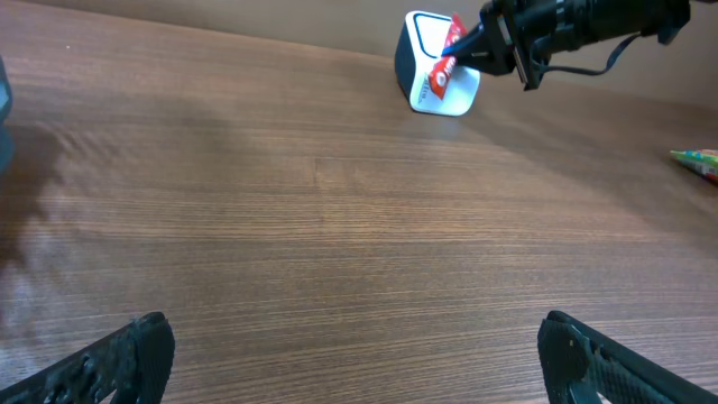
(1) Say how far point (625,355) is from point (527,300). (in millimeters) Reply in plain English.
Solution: Straight-line distance, point (625,355) to point (527,300): 230 millimetres.
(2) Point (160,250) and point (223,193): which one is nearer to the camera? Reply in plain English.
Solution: Checking point (160,250) against point (223,193), the one with less depth is point (160,250).
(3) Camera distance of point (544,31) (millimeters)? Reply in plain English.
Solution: The distance from the camera to point (544,31) is 336 millimetres.
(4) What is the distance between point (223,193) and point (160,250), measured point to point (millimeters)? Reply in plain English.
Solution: A string stretched from point (223,193) to point (160,250) would measure 68 millimetres.
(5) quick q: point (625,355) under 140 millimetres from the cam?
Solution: yep
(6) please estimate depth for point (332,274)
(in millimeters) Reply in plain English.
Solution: The camera is separated from point (332,274) by 258 millimetres.
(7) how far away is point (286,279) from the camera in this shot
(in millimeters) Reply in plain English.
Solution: The distance from the camera to point (286,279) is 246 millimetres.
